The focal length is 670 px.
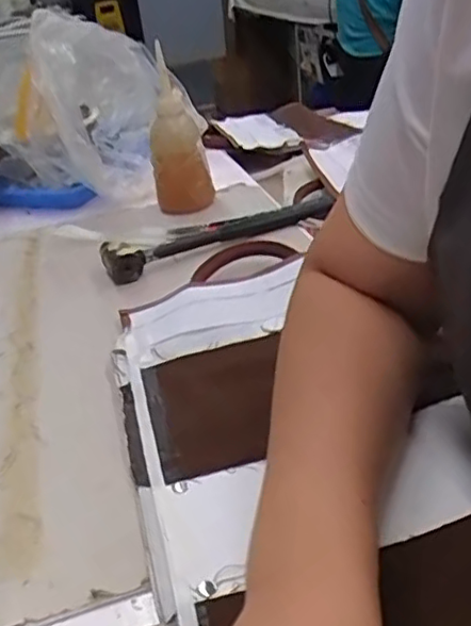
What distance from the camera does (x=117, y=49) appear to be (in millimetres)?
981

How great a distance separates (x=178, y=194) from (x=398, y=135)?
0.470 metres

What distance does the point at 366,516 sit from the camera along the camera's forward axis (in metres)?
0.270

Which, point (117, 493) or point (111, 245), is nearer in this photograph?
point (117, 493)

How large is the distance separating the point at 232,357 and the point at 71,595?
206mm

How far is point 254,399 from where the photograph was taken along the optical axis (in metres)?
0.432

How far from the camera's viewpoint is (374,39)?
6.579 feet

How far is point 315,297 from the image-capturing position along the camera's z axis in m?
0.384

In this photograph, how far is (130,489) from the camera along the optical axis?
391 mm

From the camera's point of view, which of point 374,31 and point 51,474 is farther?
point 374,31

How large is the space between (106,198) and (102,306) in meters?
0.238

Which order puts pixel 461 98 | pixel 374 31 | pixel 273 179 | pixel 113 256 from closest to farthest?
pixel 461 98 → pixel 113 256 → pixel 273 179 → pixel 374 31

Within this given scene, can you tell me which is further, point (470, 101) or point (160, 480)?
point (160, 480)

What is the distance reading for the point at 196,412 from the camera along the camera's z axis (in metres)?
0.435

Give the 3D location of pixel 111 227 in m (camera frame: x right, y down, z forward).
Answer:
(-0.142, -0.098, 0.777)

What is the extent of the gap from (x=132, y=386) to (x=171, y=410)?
0.041 m

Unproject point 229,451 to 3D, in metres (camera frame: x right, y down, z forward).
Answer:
(-0.004, 0.083, 0.395)

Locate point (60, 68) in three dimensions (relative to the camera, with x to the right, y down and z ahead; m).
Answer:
(-0.195, -0.271, 0.766)

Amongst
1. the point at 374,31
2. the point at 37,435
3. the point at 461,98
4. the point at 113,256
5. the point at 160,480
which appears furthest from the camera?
the point at 374,31

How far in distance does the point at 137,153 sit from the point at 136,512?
60.2 cm

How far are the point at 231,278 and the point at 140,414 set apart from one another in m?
0.187

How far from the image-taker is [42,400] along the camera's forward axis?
485 mm

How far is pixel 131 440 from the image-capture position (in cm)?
41.8
